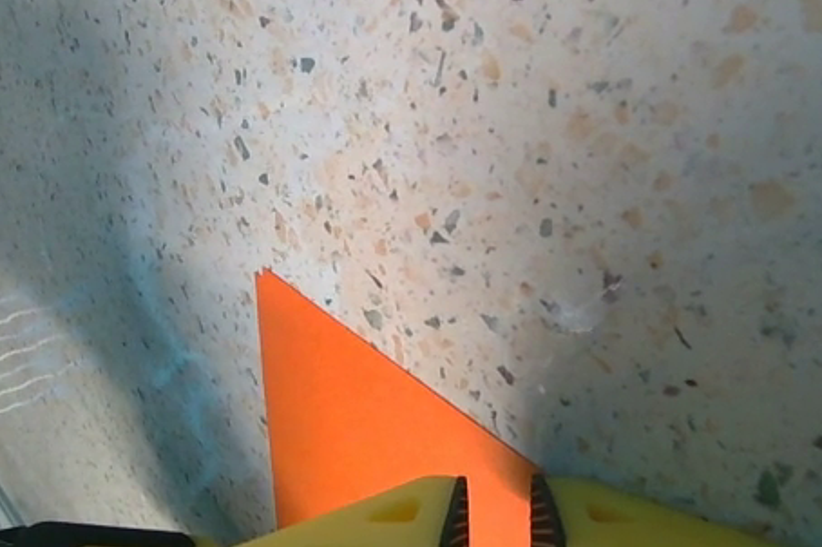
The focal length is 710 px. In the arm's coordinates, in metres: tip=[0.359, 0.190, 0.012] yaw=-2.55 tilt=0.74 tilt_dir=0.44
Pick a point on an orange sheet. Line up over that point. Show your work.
Orange sheet: pixel (357, 428)
Spot straight below the gripper: (527, 490)
Error right in the picture ≈ -0.039 m
Error up in the picture ≈ -0.008 m (measured parallel to the ground, though from here the point appears above the landing spot)
Picture right, in the arm's axes = (cos(yaw), sin(yaw)) = (cos(-2.55), sin(-2.55)) = (-0.830, -0.558)
Picture up, in the arm's axes = (-sin(yaw), cos(yaw)) = (0.558, -0.830)
Move = error right × picture right + error up × picture up = -0.039 × (-0.830, -0.558) + (-0.008) × (0.558, -0.830) = (0.028, 0.028) m
New position = tip + move = (0.359, 0.190) + (0.028, 0.028) = (0.387, 0.218) m
Distance to move = √(0.028² + 0.028²) = 0.040 m
Already lined up (within 0.02 m)? 0.040 ≥ 0.02, so no
